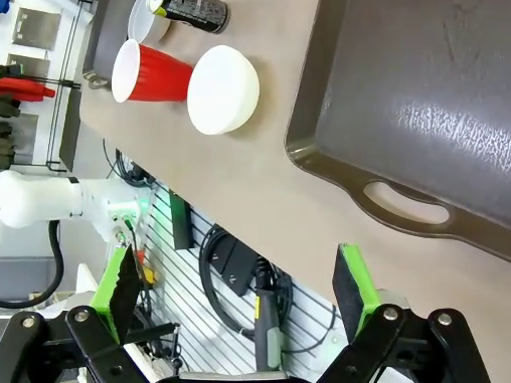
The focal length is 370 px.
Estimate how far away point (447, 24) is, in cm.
27.3
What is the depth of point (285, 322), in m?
0.58
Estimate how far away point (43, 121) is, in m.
4.36
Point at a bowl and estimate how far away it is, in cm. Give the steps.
Position in the image: (224, 82)
Opposite edges: (223, 45), (223, 133)
Span in the image = 133 - 45 = 88 px
True span ≈ 10.9 cm
Depth = focal length * true span / span in the image = 370 * 10.9 / 88 = 45.8 cm
